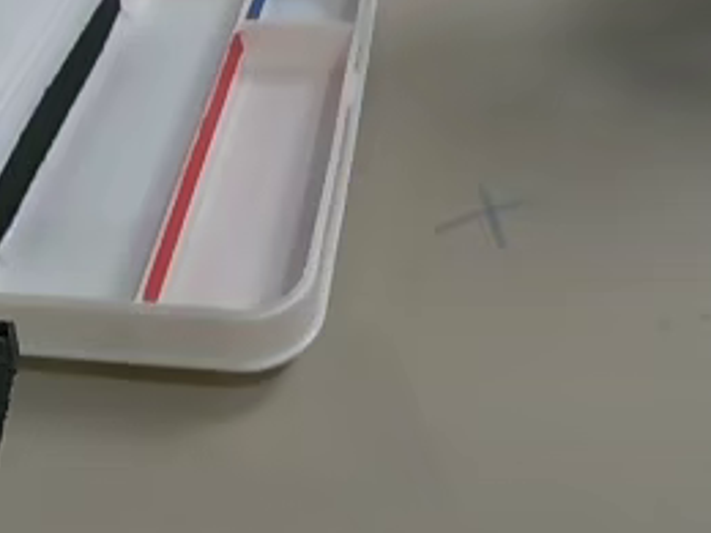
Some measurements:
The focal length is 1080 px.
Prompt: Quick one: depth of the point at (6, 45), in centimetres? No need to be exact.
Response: 27 centimeters

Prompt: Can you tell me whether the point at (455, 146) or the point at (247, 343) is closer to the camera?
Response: the point at (247, 343)

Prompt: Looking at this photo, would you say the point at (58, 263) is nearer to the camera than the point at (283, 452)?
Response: no

